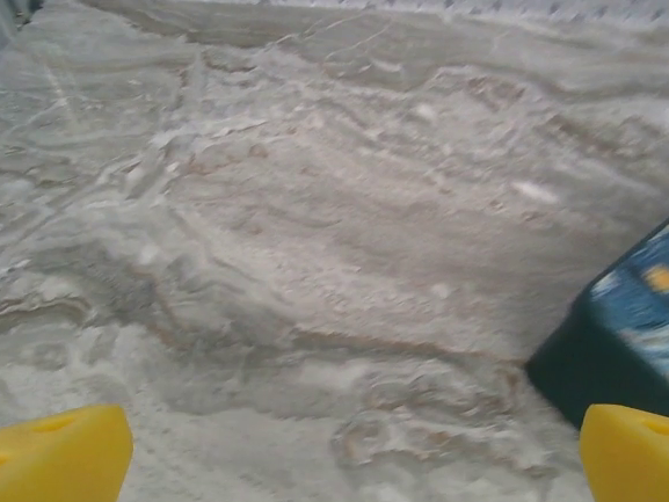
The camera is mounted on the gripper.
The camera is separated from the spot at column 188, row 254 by 11.1 inches.
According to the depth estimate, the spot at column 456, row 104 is 14.8 inches from the camera.
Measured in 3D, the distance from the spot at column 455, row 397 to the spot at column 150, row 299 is 7.0 inches.
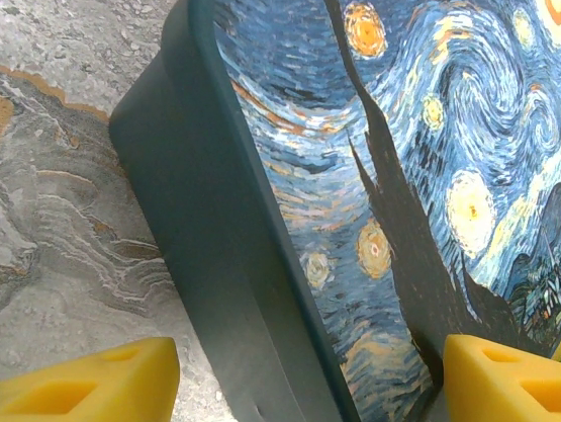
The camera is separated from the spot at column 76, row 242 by 4.7 inches.
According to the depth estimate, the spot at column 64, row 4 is 4.8 inches from the camera.
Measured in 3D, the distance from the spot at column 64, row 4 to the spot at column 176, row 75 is 3.1 inches.
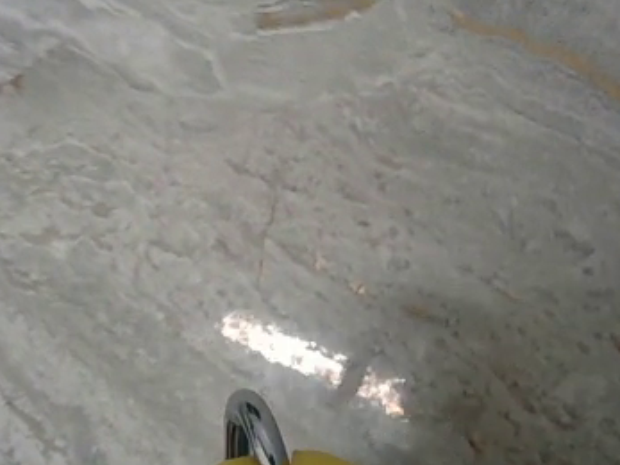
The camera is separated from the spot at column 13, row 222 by 6.2 inches.
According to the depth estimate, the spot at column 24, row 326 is 6.3 inches from the camera.
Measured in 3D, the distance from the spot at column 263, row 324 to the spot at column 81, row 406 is 2.2 inches.
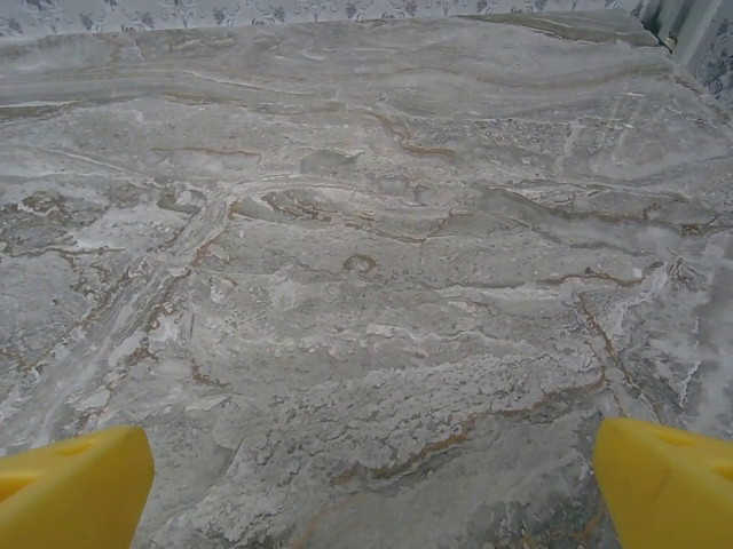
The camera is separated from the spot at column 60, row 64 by 13.1 inches.
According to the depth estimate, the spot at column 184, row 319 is 7.4 inches from the camera.
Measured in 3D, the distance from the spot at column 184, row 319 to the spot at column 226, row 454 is 2.5 inches.
